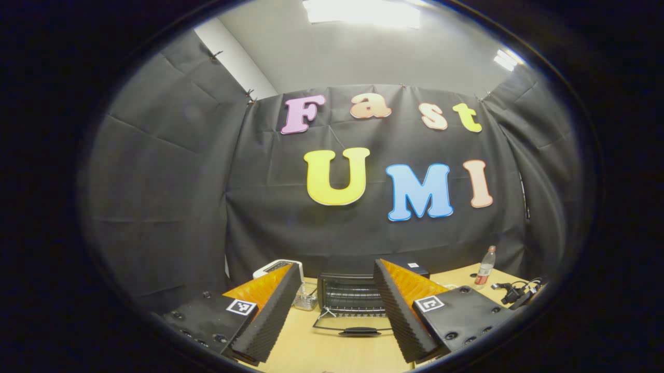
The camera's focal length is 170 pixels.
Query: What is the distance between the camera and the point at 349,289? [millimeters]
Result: 566
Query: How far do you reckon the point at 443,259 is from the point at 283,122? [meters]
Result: 1.38
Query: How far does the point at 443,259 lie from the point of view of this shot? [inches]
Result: 26
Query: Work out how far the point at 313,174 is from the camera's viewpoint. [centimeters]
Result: 87
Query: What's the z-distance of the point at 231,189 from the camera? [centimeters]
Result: 89
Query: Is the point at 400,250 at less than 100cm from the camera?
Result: Yes
